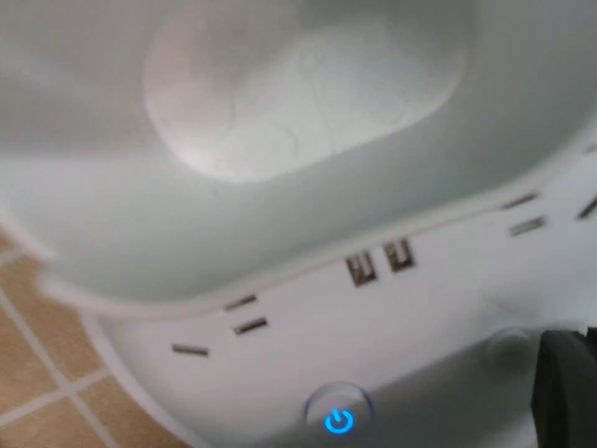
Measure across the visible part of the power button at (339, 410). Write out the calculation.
Actual span ≈ 1.6 cm
Edge pixels: (310, 427), (367, 395)
Span in pixels = √((367 − 310)² + (427 − 395)²) = 65 px
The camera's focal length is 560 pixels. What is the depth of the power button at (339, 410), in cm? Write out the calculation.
Distance from the camera = focal length × actual span ÷ span in pixels = 560 × 1.6 ÷ 65 = 13.8 cm
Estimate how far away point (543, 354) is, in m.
0.112
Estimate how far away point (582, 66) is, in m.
0.070
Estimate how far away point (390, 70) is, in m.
0.116
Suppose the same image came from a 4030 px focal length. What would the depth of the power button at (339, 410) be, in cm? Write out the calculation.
Distance from the camera = focal length × actual span ÷ span in pixels = 4030 × 1.6 ÷ 65 = 99.2 cm
